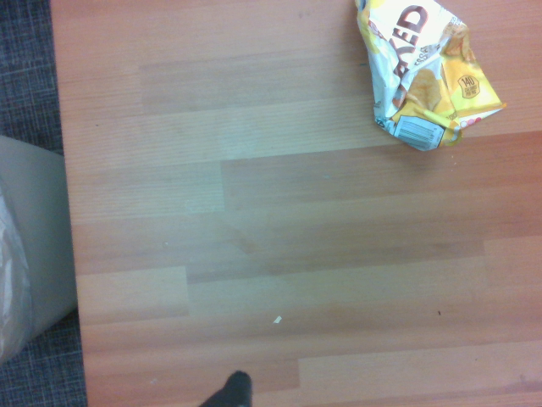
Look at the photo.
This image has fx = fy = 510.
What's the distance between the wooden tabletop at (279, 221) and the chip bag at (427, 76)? around 17.5 cm
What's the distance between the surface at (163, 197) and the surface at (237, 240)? around 7.7 cm
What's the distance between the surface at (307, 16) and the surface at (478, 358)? around 34.2 cm
